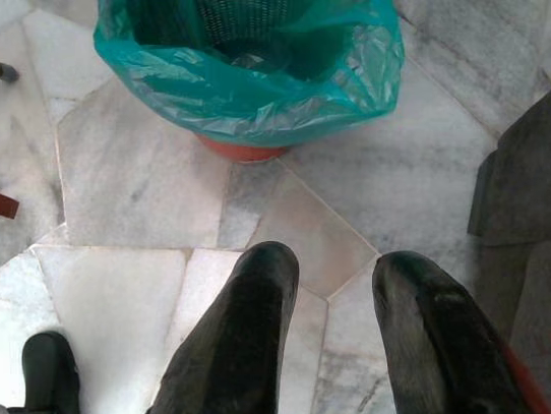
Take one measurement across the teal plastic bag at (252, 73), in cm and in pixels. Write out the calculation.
Real size ≈ 27.1 cm
Edge pixels: (116, 73), (400, 73)
Size in the image = 400 − 116 = 284 px
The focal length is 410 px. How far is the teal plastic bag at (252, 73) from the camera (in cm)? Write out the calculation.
Distance from the camera = focal length × real size ÷ size in the image = 410 × 27.1 ÷ 284 = 39.1 cm
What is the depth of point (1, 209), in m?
0.392
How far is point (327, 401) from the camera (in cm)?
65.8
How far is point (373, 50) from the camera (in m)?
0.398
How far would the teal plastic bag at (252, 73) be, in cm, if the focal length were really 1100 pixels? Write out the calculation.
Distance from the camera = focal length × real size ÷ size in the image = 1100 × 27.1 ÷ 284 = 105.0 cm
